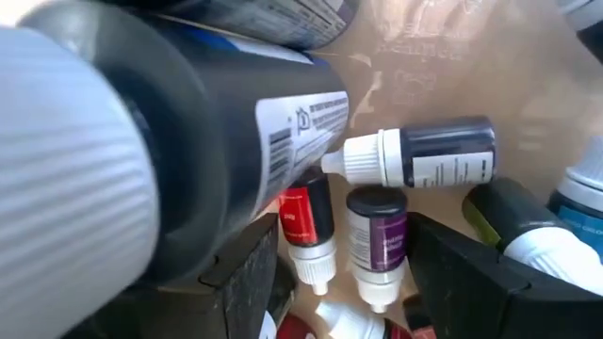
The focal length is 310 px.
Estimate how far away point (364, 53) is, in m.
0.100
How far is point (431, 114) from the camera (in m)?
0.100
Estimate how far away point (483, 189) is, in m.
0.091
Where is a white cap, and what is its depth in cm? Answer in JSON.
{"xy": [313, 258], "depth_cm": 10.4}
